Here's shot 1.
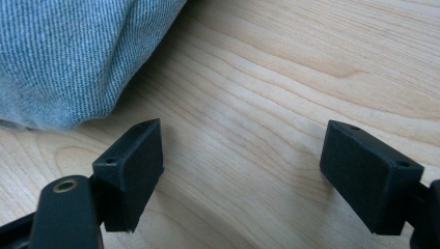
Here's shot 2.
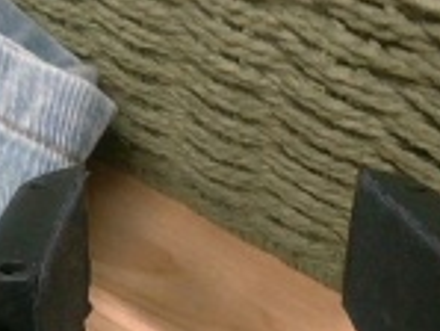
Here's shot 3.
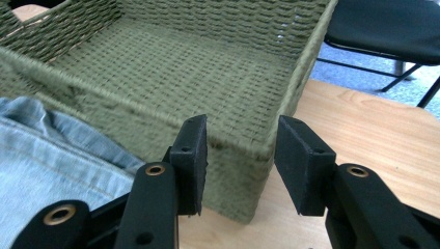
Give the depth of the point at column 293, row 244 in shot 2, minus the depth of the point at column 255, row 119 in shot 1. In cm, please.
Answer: 7.7 centimeters
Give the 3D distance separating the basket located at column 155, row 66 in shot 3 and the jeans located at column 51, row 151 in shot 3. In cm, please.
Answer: Around 21.4 centimeters
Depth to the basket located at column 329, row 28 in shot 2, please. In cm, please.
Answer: Around 13.3 centimeters
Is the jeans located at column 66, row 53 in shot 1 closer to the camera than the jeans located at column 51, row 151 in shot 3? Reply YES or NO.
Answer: YES
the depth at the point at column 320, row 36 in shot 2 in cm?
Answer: Around 13.5 centimeters
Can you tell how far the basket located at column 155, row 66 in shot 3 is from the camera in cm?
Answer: Around 34.7 centimeters
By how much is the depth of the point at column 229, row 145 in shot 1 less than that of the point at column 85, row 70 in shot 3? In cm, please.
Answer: 24.0 centimeters
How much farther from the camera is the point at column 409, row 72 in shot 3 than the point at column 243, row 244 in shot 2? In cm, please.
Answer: 76.5 centimeters
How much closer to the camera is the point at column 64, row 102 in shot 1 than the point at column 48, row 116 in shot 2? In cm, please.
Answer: 7.0 centimeters
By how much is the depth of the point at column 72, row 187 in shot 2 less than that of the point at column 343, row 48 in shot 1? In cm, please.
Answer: 4.3 centimeters
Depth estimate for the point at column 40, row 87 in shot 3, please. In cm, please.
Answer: Around 20.0 centimeters
